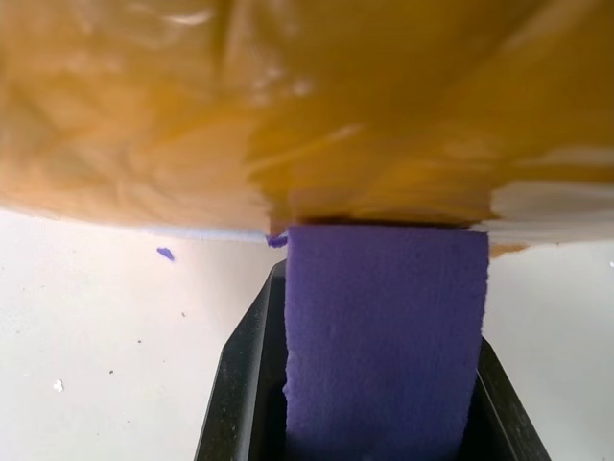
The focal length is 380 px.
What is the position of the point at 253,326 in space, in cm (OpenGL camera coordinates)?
(-1.0, -1.8, -7.2)

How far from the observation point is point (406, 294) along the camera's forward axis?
0.186 ft

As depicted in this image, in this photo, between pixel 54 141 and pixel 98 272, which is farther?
pixel 98 272

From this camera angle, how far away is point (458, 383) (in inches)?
2.30

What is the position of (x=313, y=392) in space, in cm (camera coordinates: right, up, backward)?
(0.1, -2.4, -5.7)

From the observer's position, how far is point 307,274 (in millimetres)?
57

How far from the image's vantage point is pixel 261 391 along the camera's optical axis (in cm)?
6.1

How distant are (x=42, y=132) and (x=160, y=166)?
0.77 inches

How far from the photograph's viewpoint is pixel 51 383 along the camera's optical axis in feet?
0.559

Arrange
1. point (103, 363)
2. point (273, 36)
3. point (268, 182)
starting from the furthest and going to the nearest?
point (103, 363)
point (268, 182)
point (273, 36)

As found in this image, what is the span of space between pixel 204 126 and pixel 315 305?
30mm

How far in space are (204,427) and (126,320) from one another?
0.435 feet

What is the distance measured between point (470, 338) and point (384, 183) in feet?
0.091

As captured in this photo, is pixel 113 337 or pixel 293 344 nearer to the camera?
pixel 293 344

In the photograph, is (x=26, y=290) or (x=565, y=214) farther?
(x=26, y=290)

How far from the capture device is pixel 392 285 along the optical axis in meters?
0.057

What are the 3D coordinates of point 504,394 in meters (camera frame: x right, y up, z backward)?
(0.034, -0.028, -0.065)

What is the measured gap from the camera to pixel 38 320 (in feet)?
0.566

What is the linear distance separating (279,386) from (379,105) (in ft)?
0.154

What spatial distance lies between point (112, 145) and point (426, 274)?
0.054 metres

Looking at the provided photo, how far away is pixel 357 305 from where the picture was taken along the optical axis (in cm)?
5.6

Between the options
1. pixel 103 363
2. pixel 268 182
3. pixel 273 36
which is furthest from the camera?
pixel 103 363

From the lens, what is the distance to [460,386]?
59 millimetres
